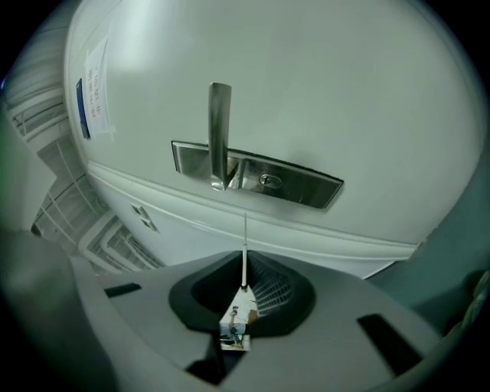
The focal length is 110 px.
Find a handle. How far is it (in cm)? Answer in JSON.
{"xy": [220, 129], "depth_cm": 10.4}
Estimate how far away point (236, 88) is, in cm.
12.9
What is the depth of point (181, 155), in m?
0.20
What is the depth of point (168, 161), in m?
0.23
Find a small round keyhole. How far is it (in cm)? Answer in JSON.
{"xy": [266, 180], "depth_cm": 19.6}
